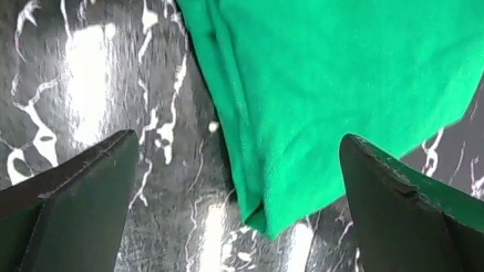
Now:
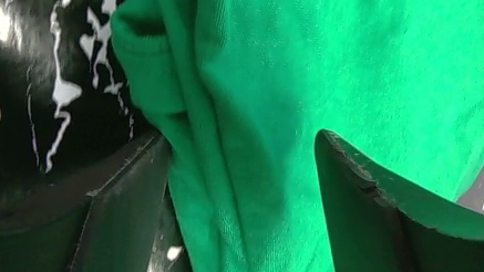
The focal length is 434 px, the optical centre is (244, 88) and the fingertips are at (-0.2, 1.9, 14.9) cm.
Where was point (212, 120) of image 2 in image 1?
[227, 37]
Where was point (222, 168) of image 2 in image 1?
[233, 66]
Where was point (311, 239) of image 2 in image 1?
[300, 120]
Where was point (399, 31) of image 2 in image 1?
out of view
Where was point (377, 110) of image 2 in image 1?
[354, 41]
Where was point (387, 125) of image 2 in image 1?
[363, 53]
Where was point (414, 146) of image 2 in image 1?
[389, 71]
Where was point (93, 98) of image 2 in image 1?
[164, 24]
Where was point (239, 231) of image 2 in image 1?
[246, 106]
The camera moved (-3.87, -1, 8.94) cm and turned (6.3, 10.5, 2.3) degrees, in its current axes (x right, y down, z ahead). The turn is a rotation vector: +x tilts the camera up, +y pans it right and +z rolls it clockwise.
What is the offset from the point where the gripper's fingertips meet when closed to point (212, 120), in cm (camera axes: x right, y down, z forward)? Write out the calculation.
Same point in image 1: (227, 37)
Lens distortion: small
With the camera's turn undone = (227, 37) rotated by (-6.3, -10.5, -2.3) degrees = (145, 87)
Parallax in x = 145 - 212 = -67 px
Pixels from centre = 145 - 244 = -99 px
Depth = (focal length * move right - pixels from centre * move ahead) / parallax = (434 * (-3.87) - (-99) * 8.94) / (-67) = (-1679.58 - (-885.06)) / (-67) = -794.52 / (-67) = 11.9 cm
Right of the camera = (x - centre x) * depth / focal length = (212 - 244) * 11.9 / 434 = -0.9 cm
Down from the camera = (y - centre y) * depth / focal length = (120 - 88) * 11.9 / 434 = 0.9 cm
From the fingertips = (right, down, depth) - fingertips = (-0.9, 0.9, 11.9) - (-0.2, 1.9, 14.9) = (-0.7, -1.0, -3.0) cm
Between the fingers? no
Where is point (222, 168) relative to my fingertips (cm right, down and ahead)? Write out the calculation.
Same point in image 1: (233, 66)
Lens distortion: small
With the camera's turn undone = (233, 66) rotated by (-6.3, -10.5, -2.3) degrees = (152, 116)
Parallax in x = 152 - 222 = -70 px
Pixels from centre = 152 - 244 = -92 px
Depth = (focal length * move right - pixels from centre * move ahead) / parallax = (434 * (-3.87) - (-92) * 8.94) / (-70) = (-1679.58 - (-822.48)) / (-70) = -857.1 / (-70) = 12.2 cm
Right of the camera = (x - centre x) * depth / focal length = (222 - 244) * 12.2 / 434 = -0.6 cm
Down from the camera = (y - centre y) * depth / focal length = (168 - 88) * 12.2 / 434 = 2.2 cm
From the fingertips = (right, down, depth) - fingertips = (-0.6, 2.2, 12.2) - (-0.2, 1.9, 14.9) = (-0.4, 0.3, -2.7) cm
Between the fingers? maybe
